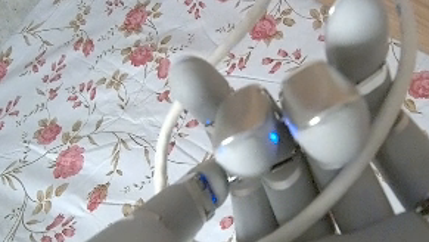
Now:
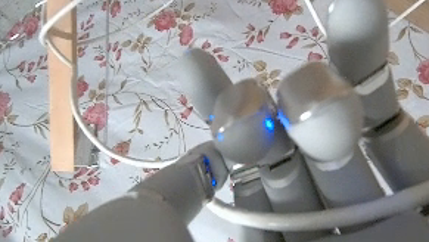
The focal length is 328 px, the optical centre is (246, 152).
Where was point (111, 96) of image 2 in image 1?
[86, 137]
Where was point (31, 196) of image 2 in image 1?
out of view
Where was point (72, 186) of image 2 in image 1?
[45, 240]
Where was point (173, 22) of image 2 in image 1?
[149, 56]
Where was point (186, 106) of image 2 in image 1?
[168, 141]
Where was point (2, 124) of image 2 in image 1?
out of view
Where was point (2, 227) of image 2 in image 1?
out of view
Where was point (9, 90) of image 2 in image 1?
out of view
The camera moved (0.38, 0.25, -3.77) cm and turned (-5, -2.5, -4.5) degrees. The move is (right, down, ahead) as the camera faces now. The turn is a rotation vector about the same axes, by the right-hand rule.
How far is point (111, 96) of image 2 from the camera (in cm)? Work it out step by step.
Match in image 1: (86, 137)
Lens distortion: small, but non-square pixels can throw off triangulation
Depth by eye: about 64.6 cm
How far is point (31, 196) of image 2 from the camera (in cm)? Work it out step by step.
Match in image 1: out of view, so can't triangulate
Depth by eye: about 59.3 cm
